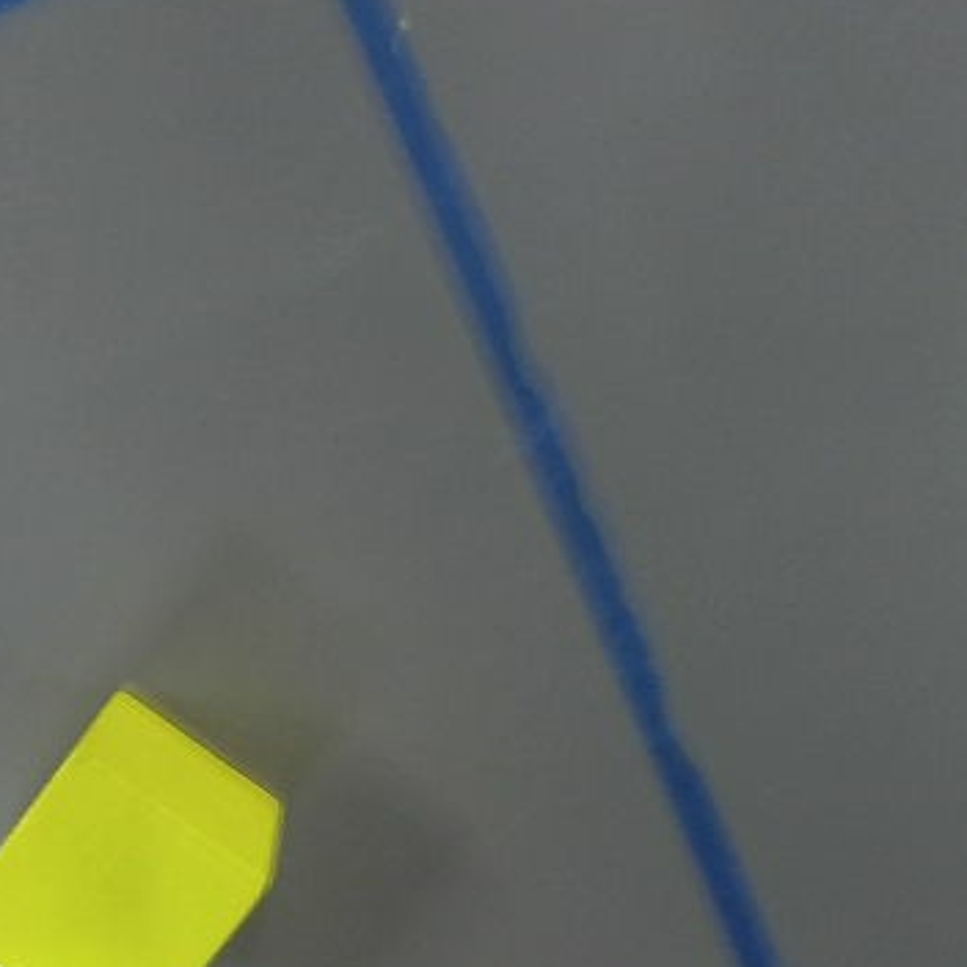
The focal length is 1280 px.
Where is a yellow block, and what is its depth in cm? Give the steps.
Pixel: (141, 852)
Opposite edges: (28, 809), (215, 949)
Size in the image = √((215 - 28)² + (949 - 809)²) = 234 px
Actual size ≈ 4.8 cm
Depth = focal length × actual size / size in the image = 1280 × 4.8 / 234 = 26.3 cm
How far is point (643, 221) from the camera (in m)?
0.29
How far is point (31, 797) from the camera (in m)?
0.31
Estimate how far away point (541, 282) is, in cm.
29.5
